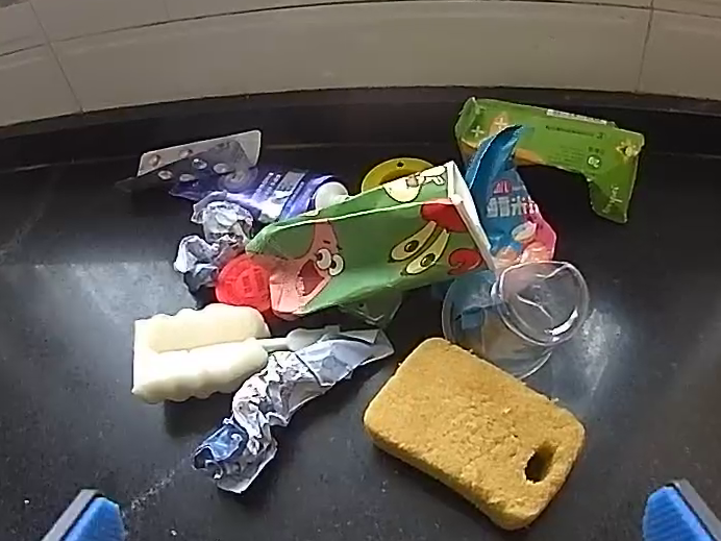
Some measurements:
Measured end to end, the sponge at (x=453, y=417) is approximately 10 centimeters.
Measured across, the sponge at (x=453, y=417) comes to 6 centimeters.
